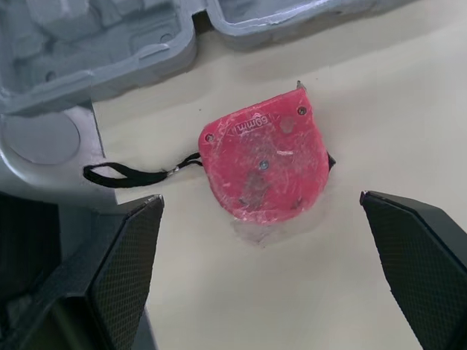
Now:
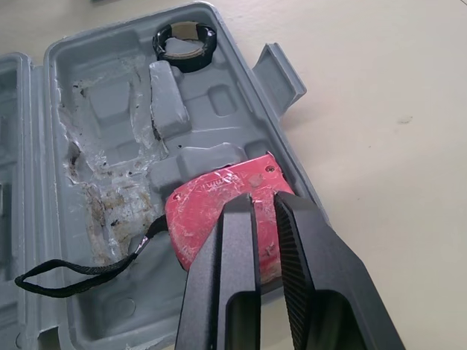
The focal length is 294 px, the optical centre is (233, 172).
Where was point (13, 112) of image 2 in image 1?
out of view
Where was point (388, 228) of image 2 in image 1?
out of view
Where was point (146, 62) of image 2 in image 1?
out of view
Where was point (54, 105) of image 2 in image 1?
out of view
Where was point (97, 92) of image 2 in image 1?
out of view
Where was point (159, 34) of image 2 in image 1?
out of view
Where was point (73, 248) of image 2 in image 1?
out of view
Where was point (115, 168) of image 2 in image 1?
out of view
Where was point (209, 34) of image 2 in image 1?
out of view
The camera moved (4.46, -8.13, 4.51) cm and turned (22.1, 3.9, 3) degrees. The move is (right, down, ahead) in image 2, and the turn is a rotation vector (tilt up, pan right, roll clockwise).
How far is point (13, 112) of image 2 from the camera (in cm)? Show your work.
Same point in image 1: out of view, so can't triangulate
Depth ≈ 19.7 cm
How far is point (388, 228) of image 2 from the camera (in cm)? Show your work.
Same point in image 1: out of view, so can't triangulate
Depth ≈ 15.7 cm
